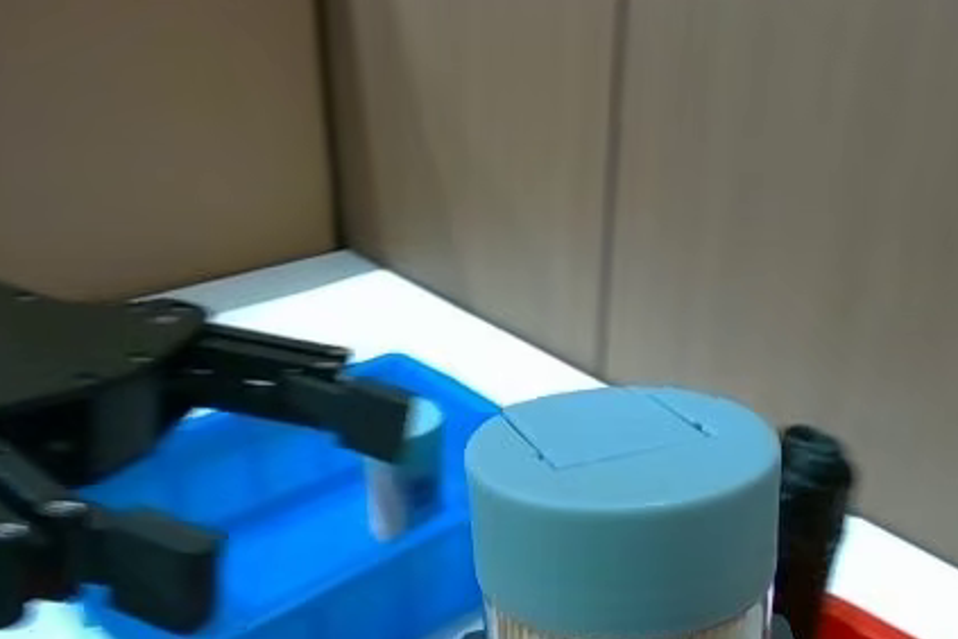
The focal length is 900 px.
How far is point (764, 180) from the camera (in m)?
0.57
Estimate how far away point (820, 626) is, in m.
0.41
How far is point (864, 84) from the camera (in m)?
0.51
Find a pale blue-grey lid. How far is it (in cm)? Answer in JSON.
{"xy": [626, 501], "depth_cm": 11.1}
